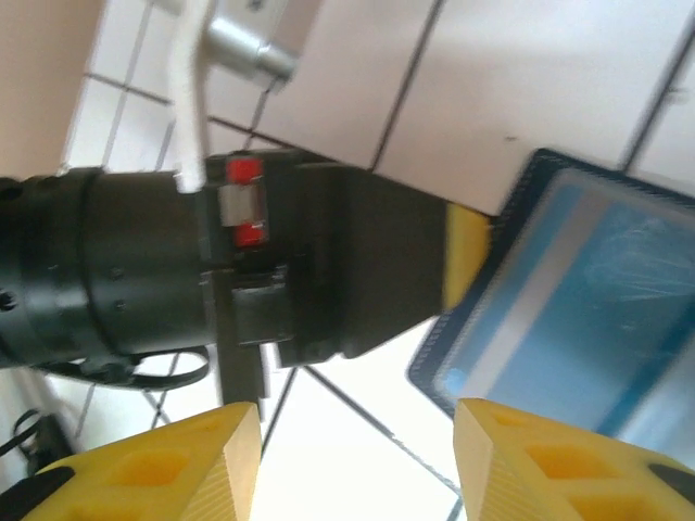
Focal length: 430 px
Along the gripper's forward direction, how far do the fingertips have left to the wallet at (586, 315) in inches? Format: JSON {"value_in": 2}
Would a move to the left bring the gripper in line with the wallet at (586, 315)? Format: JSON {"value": false}
